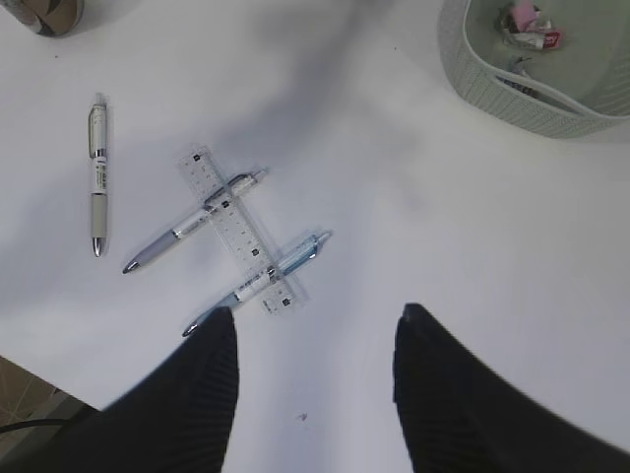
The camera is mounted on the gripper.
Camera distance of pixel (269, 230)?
The depth is 16.8 in.
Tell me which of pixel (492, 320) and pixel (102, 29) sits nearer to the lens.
That's pixel (492, 320).
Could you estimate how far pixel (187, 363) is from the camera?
Depth: 3.5 in.
